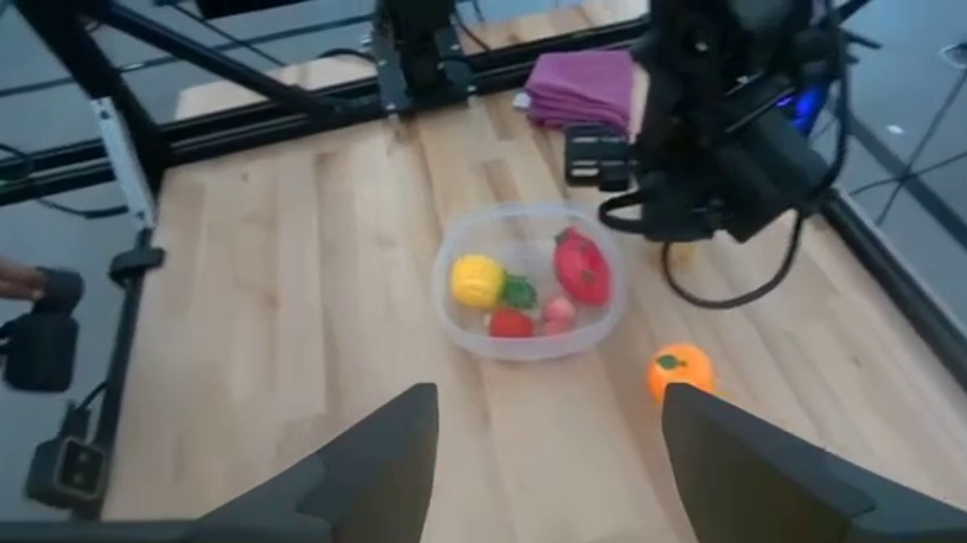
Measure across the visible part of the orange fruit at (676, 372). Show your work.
True size: about 5.2 cm
Edges: (647, 378), (711, 365)
Size in the image = sqrt((711 - 647)^2 + (378 - 365)^2) = 65 px
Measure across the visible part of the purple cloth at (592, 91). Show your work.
True size: about 13.0 cm
Edges: (527, 91), (632, 91)
Size in the image = 632 - 527 = 105 px
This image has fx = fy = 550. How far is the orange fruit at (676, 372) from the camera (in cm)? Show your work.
Depth = focal length * true size / size in the image = 550 * 5.2 / 65 = 44.0 cm
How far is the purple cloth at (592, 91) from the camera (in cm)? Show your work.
Depth = focal length * true size / size in the image = 550 * 13.0 / 105 = 68.1 cm
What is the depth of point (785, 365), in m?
0.480
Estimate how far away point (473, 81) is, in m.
0.728
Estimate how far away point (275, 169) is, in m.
0.694
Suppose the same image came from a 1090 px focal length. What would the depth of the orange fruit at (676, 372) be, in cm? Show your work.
Depth = focal length * true size / size in the image = 1090 * 5.2 / 65 = 87.2 cm
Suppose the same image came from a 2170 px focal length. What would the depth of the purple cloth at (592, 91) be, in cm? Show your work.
Depth = focal length * true size / size in the image = 2170 * 13.0 / 105 = 268.7 cm
